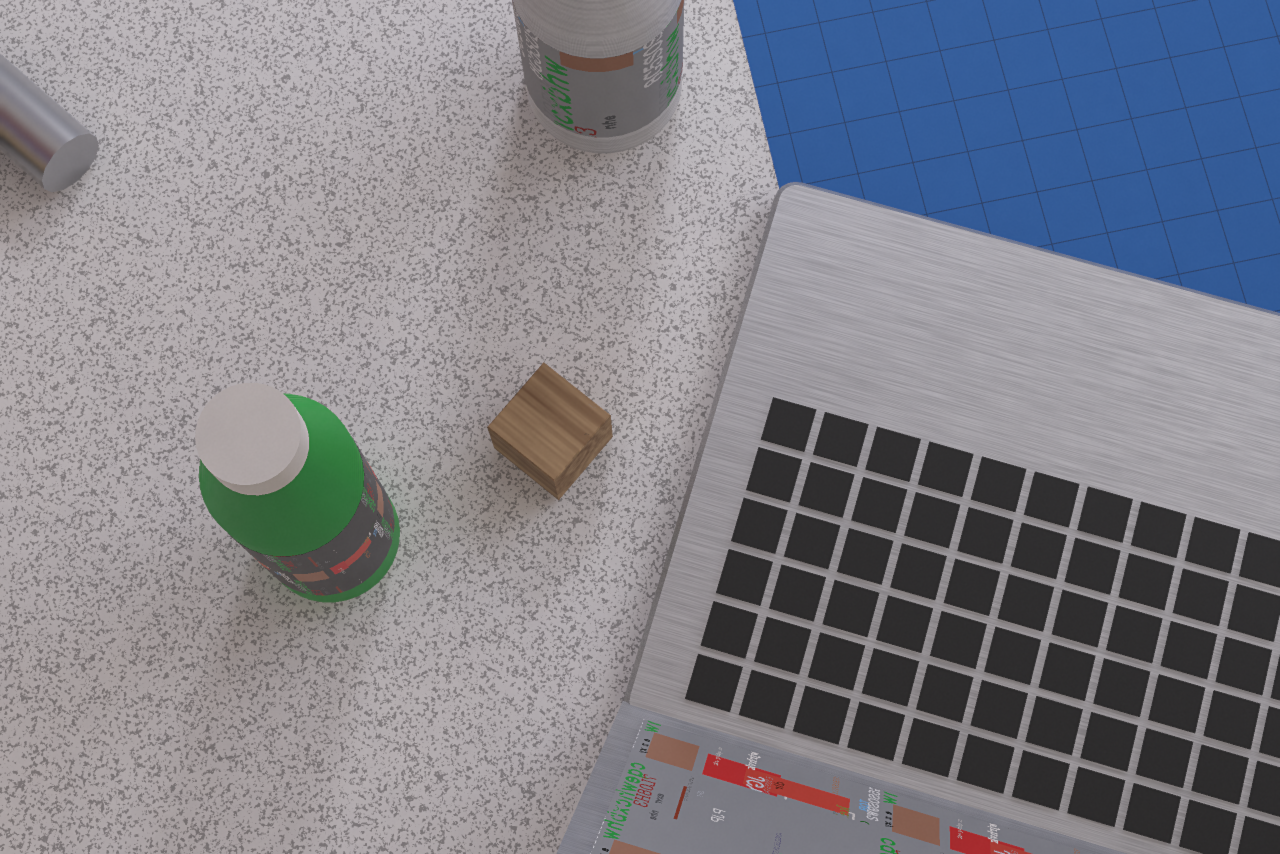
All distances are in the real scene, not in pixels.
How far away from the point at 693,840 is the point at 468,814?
0.379 ft

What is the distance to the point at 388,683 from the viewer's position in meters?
0.658

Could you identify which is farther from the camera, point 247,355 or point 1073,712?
point 247,355

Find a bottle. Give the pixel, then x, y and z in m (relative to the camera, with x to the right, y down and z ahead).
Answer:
(295, 492), at (-0.101, 0.019, 0.553)

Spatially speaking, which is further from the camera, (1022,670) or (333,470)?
(1022,670)

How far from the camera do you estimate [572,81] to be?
65.2cm

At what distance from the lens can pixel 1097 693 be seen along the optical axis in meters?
0.641

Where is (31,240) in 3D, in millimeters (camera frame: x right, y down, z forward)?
(-226, -69, 702)

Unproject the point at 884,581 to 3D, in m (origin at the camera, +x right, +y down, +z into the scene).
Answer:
(0.084, 0.053, 0.653)

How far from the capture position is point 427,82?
71.7 centimetres

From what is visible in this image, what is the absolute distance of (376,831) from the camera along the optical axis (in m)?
0.645

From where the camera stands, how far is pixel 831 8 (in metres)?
0.723

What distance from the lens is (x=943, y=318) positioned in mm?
677

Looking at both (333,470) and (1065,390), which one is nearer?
(333,470)

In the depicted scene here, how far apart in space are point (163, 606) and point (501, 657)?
12.1 cm

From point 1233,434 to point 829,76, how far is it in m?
0.199

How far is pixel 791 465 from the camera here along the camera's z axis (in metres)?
0.663

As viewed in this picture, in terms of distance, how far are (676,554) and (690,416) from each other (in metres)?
0.055
